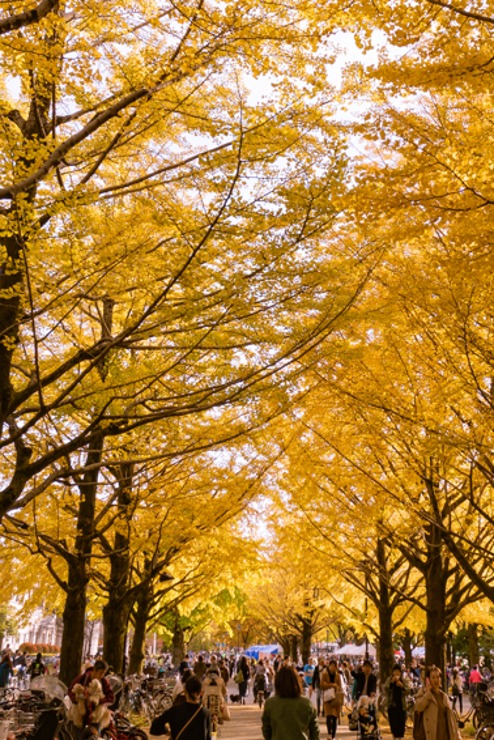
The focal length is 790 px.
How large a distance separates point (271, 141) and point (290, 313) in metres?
2.38

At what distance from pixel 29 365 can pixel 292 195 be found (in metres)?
4.59

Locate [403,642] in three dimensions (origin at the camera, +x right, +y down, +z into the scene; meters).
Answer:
(9.95, 17.07, 52.01)

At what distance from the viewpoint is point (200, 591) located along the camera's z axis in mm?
29351

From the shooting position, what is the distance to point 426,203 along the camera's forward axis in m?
6.02

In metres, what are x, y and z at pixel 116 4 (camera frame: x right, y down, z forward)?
(-1.30, -3.65, 7.54)

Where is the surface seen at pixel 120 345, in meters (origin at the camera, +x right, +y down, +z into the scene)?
(-1.16, -0.24, 7.31)

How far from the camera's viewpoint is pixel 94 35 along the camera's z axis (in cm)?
797

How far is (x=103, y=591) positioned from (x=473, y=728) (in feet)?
37.8

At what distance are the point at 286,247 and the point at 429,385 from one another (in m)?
5.45

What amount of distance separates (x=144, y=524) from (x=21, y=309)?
1101cm

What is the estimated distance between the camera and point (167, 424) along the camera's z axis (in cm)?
1360

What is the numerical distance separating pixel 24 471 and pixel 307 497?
34.2 feet

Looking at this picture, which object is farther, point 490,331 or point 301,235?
point 490,331

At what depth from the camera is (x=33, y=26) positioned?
20.0 ft

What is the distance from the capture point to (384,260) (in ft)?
32.3

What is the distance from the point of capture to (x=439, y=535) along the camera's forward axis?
61.3 ft

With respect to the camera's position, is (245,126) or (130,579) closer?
(245,126)

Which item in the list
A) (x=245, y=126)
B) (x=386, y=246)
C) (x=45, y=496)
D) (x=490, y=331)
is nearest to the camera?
(x=245, y=126)

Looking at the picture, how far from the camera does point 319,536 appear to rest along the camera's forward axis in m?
22.9

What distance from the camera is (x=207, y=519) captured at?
16865 millimetres

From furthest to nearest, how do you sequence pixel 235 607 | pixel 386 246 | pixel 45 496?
1. pixel 235 607
2. pixel 45 496
3. pixel 386 246

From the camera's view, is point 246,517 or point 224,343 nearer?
point 224,343
